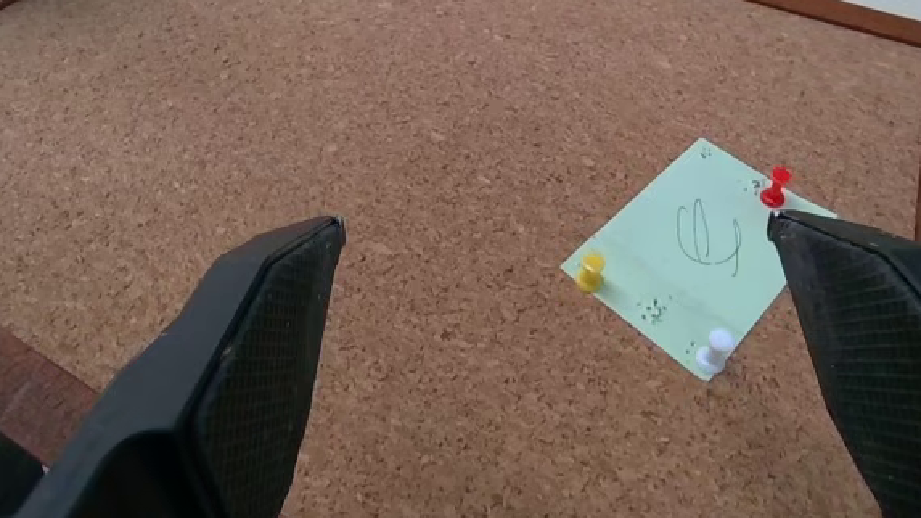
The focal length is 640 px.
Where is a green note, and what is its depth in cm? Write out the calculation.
Location: (698, 256)
Endpoints: (633, 200), (768, 306)
Apparent size = sqrt((768 - 633)^2 + (306 - 200)^2) = 172 px
Actual size: about 5.0 cm
Distance from the camera = focal length * actual size / apparent size = 640 * 5.0 / 172 = 18.6 cm
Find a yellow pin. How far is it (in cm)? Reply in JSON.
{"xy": [589, 269], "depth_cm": 17.5}
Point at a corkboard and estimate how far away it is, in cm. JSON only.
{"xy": [441, 115], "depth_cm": 22.6}
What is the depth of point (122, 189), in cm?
20.0
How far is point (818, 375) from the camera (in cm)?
9.0
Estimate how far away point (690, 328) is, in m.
0.173
